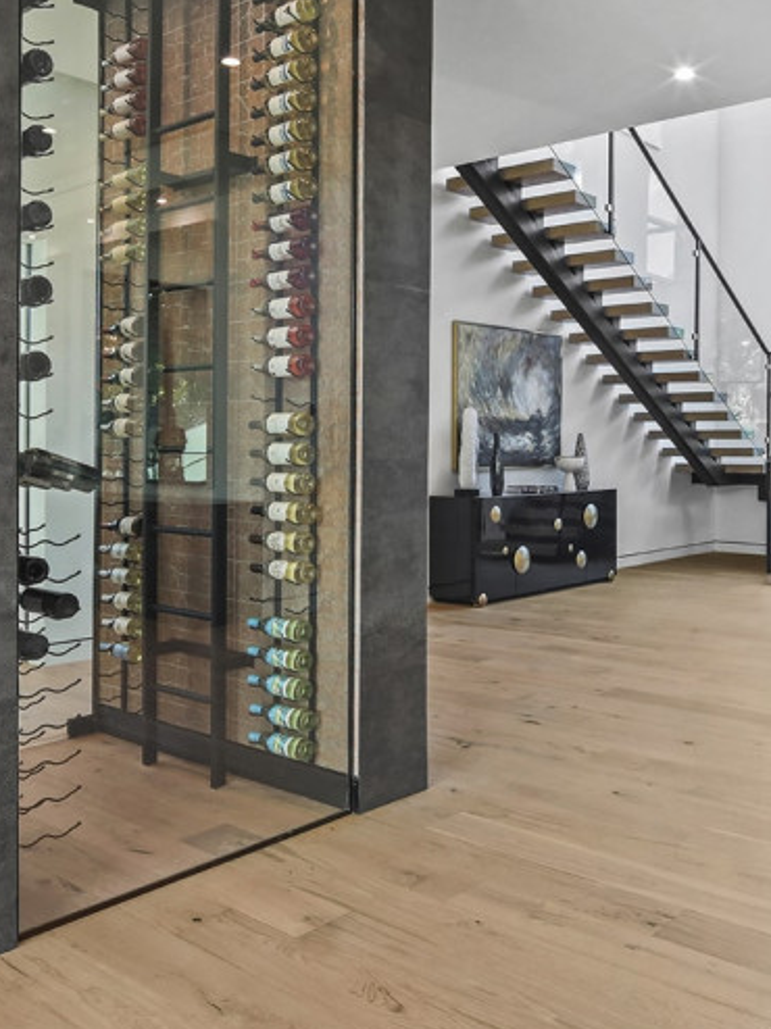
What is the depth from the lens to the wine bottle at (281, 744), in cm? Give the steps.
Opposite edges: (247, 739), (315, 749)
True size parallel to the image plane ~ 20.2 cm
Apparent size = sqrt((315 - 247)**2 + (749 - 739)**2) = 69 px
Focal length ~ 1080 px
Distance from the camera = focal length * true size / apparent size = 1080 * 20.2 / 69 = 316.2 cm
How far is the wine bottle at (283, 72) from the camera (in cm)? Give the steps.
Opposite edges: (250, 77), (317, 67)
True size parallel to the image plane ~ 19.8 cm
Apparent size = sqrt((317 - 250)**2 + (77 - 67)**2) = 68 px
Distance from the camera = focal length * true size / apparent size = 1080 * 19.8 / 68 = 314.5 cm
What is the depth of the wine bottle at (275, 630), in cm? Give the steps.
Opposite edges: (247, 626), (312, 626)
True size parallel to the image plane ~ 18.9 cm
Apparent size = 312 - 247 = 65 px
Distance from the camera = focal length * true size / apparent size = 1080 * 18.9 / 65 = 314.0 cm
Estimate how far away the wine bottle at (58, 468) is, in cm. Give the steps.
Opposite edges: (16, 465), (100, 477)
True size parallel to the image plane ~ 19.8 cm
Apparent size = sqrt((100 - 16)**2 + (477 - 465)**2) = 85 px
Distance from the camera = focal length * true size / apparent size = 1080 * 19.8 / 85 = 251.6 cm
